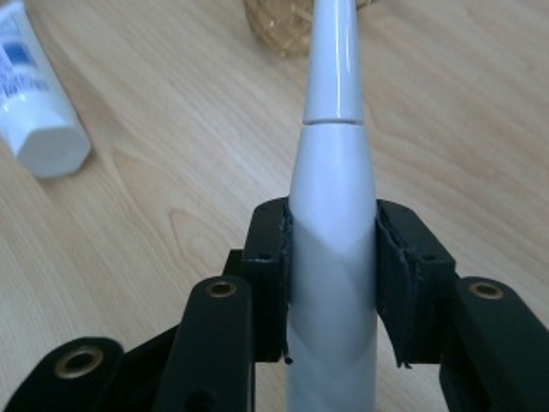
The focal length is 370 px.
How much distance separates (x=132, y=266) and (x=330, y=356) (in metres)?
0.143

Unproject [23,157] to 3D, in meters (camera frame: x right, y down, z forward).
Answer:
(-0.134, -0.026, 0.207)

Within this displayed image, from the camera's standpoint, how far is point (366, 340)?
0.296 feet

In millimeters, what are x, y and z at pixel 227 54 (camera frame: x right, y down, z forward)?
(-31, -101, 249)

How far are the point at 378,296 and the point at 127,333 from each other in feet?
0.471

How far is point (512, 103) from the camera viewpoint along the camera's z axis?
0.209m

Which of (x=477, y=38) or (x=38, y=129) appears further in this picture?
(x=477, y=38)

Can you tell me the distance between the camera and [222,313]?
6.4cm

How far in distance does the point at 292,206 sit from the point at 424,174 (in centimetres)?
13.2

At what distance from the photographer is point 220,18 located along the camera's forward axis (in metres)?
0.262

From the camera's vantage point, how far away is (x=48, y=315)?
19.8 cm

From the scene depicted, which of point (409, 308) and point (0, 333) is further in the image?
point (0, 333)

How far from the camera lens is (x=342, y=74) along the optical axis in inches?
3.61

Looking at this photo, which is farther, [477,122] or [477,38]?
[477,38]

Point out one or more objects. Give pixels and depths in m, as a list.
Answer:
- toothpaste tube (11, 84): 0.215 m

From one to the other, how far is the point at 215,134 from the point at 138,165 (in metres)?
0.049

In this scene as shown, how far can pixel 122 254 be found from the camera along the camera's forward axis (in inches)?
8.08

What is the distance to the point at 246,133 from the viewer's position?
22.4cm
